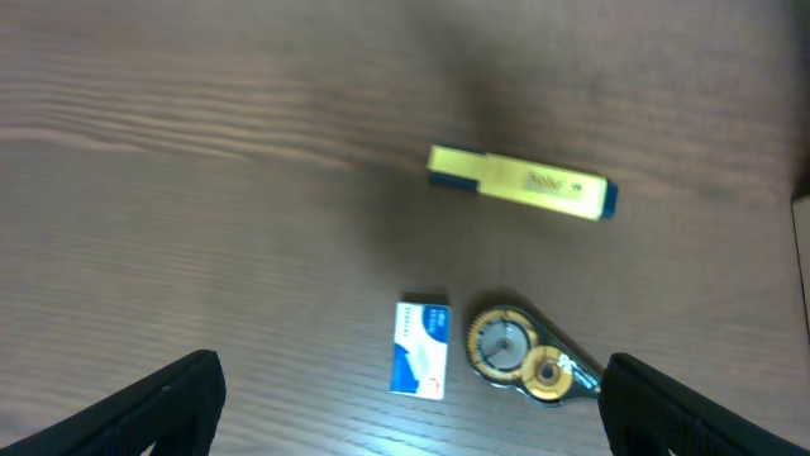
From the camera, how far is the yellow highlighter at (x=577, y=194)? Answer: 0.249 m
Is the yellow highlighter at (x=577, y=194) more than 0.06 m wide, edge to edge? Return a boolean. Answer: false
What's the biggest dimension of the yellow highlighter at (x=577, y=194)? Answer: 0.116 m
